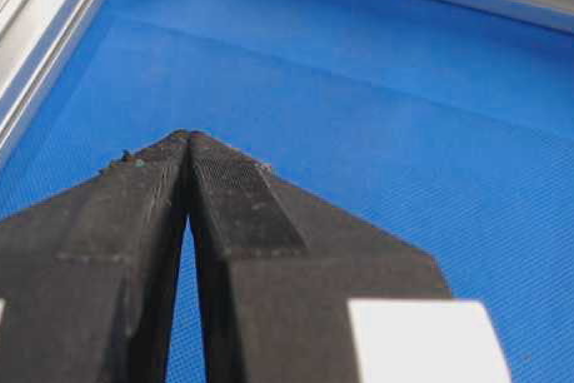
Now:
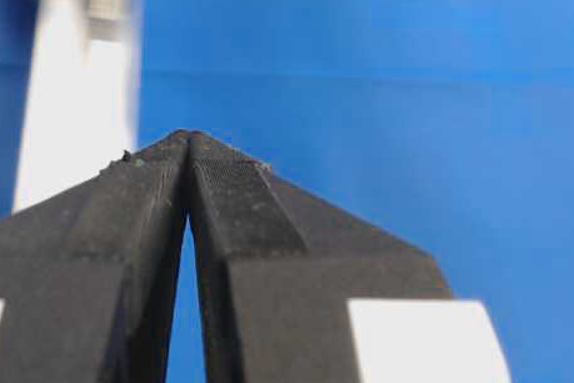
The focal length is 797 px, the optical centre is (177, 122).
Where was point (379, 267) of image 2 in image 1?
on the gripper
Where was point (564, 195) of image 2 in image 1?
out of view
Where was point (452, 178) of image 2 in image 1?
out of view
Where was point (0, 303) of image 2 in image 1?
on the gripper
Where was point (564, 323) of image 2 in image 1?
out of view
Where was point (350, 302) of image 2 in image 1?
on the gripper
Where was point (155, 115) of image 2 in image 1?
out of view
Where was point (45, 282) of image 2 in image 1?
on the gripper
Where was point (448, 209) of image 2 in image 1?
out of view
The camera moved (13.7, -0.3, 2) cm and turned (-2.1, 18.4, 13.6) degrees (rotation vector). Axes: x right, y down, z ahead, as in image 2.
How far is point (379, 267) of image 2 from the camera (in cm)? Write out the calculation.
In image 1: it moves with the camera, so can't triangulate
Estimated depth ≈ 7.3 cm
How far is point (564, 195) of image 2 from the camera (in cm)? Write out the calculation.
In image 1: out of view, so can't triangulate
Estimated depth ≈ 29.0 cm
